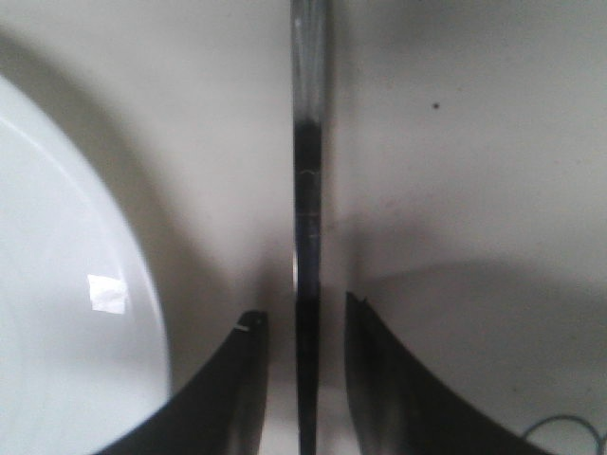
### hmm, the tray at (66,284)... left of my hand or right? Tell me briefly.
Going by the photo, left.

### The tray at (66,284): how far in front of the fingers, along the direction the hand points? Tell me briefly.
Something like 11 mm.

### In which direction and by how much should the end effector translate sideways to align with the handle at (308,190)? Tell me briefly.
Just about 1 mm left.

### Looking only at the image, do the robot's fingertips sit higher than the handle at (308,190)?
No.

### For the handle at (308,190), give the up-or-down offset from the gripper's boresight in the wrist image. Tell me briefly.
A correction of 34 mm up.

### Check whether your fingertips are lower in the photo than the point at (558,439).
No.

